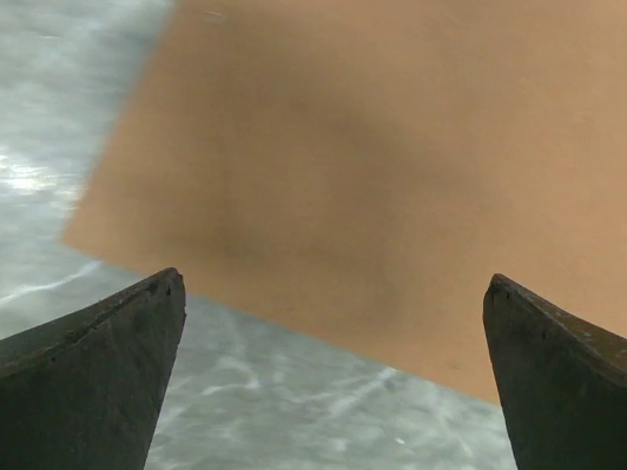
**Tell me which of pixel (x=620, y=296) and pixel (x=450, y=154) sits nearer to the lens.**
pixel (x=450, y=154)

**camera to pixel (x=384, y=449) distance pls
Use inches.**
10.9

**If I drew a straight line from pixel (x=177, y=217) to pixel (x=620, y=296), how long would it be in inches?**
9.6

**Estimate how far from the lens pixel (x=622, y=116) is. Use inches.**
9.3

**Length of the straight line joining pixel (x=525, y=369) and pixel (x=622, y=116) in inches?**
7.3

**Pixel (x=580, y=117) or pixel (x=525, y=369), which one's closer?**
pixel (x=525, y=369)

